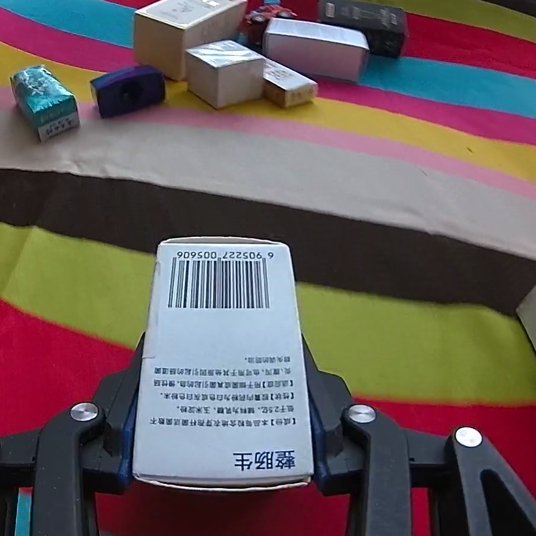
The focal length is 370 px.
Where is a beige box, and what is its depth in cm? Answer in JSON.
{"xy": [184, 26], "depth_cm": 25.1}
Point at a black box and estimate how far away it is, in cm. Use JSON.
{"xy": [364, 23], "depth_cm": 28.0}
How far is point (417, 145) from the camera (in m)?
0.230
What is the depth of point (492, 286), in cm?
15.6
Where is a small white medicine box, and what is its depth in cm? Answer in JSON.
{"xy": [223, 334], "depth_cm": 9.5}
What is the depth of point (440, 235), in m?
0.179
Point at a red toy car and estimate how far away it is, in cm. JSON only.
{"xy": [265, 13], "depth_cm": 30.6}
